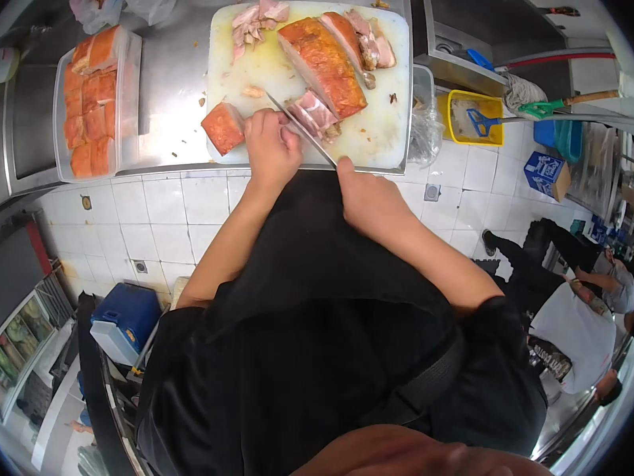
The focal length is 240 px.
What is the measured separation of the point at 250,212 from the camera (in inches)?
14.45

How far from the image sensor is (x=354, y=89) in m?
0.347

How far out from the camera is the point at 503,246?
64.49 inches

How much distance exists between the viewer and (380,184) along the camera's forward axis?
1.017 feet

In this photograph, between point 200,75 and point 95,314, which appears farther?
point 95,314

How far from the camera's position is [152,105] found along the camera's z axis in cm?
38.3

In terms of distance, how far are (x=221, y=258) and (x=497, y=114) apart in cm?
145.5

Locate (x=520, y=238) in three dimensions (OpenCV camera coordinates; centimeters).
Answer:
(185.4, 2.9, 163.5)

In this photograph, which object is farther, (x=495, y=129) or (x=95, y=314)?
(x=95, y=314)

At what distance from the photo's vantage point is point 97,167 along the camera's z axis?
1.173ft

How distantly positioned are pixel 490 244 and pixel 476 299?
1.799 m

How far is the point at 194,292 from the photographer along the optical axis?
33.0cm

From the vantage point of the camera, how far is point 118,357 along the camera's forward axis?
1.025 meters

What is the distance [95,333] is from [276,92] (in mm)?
1773

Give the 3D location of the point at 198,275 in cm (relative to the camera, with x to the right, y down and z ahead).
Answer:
(-18.3, 6.0, 34.4)

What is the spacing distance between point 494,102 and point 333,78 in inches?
48.49

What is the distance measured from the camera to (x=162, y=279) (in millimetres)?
1555

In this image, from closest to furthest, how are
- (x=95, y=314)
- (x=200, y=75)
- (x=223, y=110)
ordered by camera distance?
(x=223, y=110), (x=200, y=75), (x=95, y=314)

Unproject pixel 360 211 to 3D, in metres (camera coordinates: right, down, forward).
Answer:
(0.055, -0.033, 0.302)

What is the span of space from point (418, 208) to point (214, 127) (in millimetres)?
1394

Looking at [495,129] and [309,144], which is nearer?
[309,144]

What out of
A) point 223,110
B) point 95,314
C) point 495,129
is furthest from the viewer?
point 95,314

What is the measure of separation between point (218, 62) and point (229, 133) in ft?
0.531
